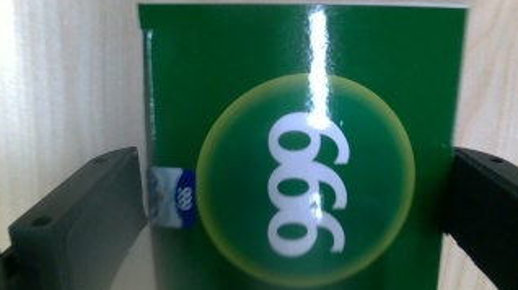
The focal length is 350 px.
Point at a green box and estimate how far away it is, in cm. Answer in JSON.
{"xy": [302, 96], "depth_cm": 8.2}
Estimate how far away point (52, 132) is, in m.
0.157
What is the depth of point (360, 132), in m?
0.084
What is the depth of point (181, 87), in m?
0.081
